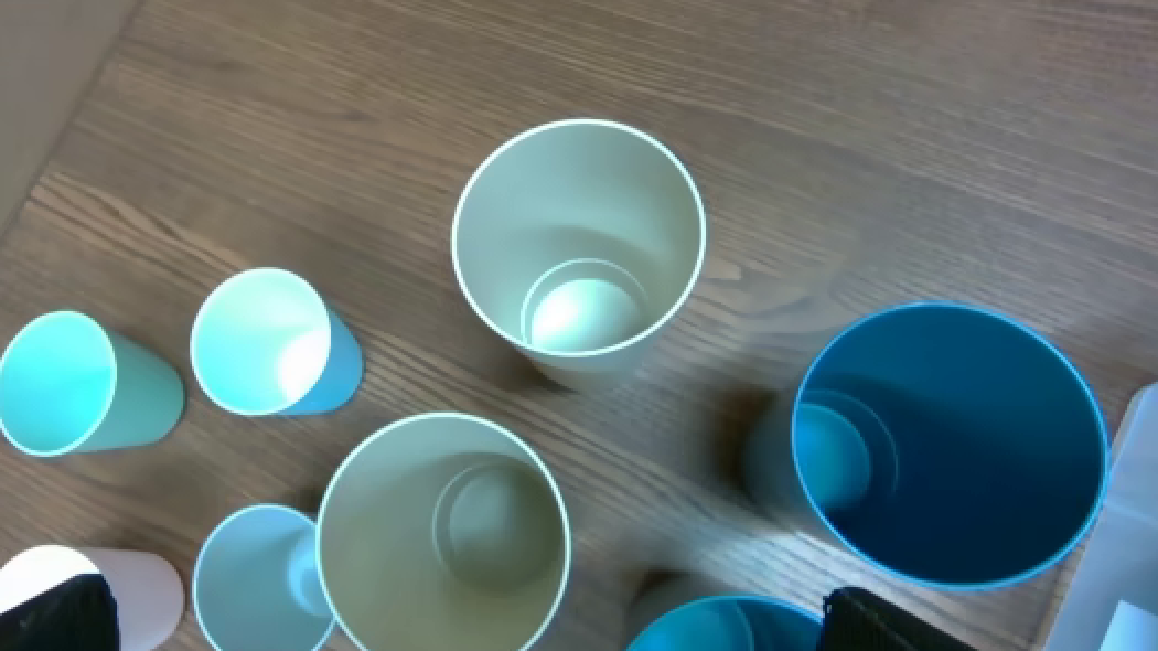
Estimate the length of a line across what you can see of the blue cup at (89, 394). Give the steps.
Real span ≈ 7.3 cm
Opposite edges: (89, 318), (89, 451)
Span in pixels = 451 - 318 = 133 px
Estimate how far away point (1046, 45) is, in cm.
40.0
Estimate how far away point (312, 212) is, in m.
0.466
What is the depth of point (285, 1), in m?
0.501
